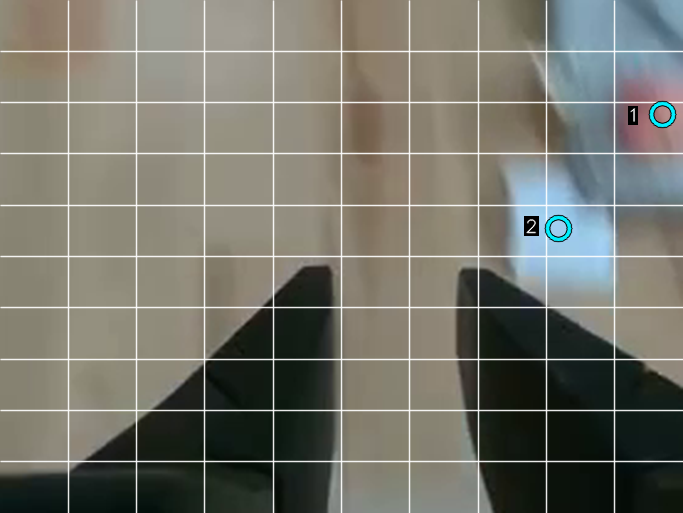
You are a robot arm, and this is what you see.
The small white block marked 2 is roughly 1.5 inches across.
